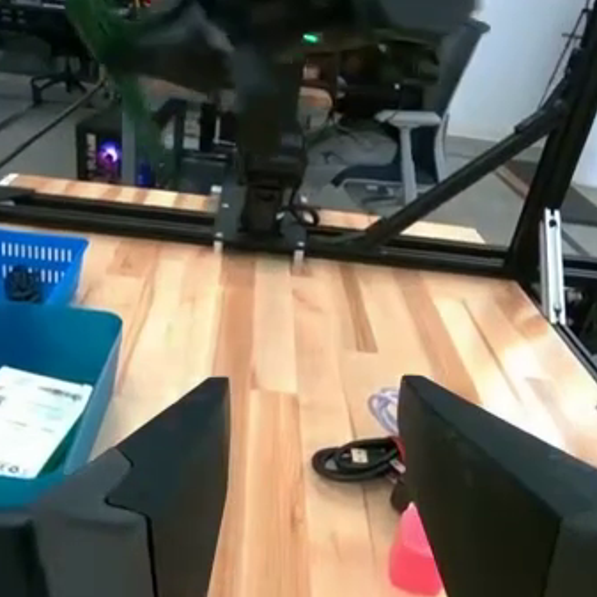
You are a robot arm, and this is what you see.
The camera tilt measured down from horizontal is 29°.
